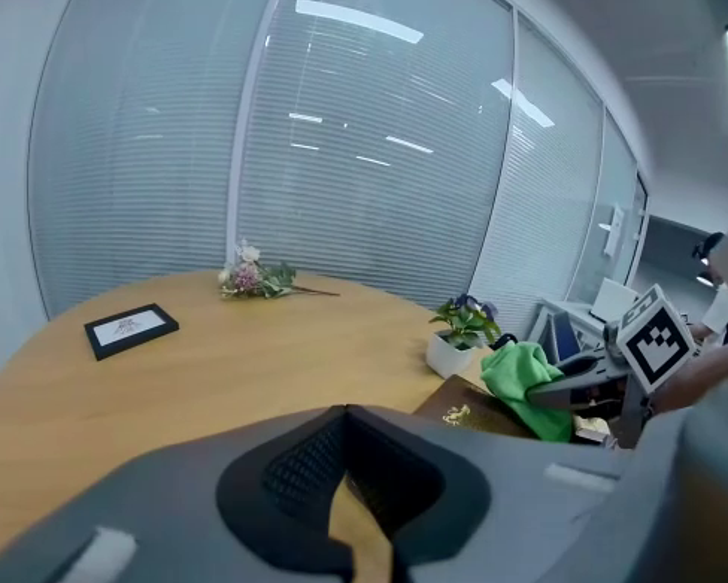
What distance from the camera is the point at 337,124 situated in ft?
2.27

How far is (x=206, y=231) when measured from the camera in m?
0.67

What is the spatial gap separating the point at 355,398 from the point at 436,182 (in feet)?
2.93

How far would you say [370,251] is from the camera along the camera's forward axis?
89.1 centimetres

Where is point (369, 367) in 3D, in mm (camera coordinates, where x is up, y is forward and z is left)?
(-129, 368, -9)

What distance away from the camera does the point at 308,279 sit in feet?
2.39

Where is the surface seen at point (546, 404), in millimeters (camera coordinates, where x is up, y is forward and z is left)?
(-130, 206, -214)

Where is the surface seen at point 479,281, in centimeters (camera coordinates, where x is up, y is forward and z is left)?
(5.7, 112.0, -60.7)

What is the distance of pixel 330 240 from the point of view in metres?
0.83

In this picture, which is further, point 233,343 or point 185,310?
point 185,310

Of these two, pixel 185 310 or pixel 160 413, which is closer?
pixel 160 413

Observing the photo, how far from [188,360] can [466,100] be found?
4.193 ft

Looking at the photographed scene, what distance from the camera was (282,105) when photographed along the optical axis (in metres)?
0.61

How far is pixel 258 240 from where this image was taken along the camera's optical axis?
0.75 meters

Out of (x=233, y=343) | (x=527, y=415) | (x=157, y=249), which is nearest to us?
(x=527, y=415)

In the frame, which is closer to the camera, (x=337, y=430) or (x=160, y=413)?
(x=337, y=430)

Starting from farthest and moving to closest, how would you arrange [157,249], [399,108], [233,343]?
[399,108], [157,249], [233,343]

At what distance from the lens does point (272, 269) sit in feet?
1.88

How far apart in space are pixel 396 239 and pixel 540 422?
0.79m

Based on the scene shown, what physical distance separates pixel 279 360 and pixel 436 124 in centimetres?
100.8

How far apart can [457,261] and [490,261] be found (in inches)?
8.68

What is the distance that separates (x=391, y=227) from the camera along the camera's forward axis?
2.899 ft

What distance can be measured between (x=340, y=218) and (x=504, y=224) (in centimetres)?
84.8
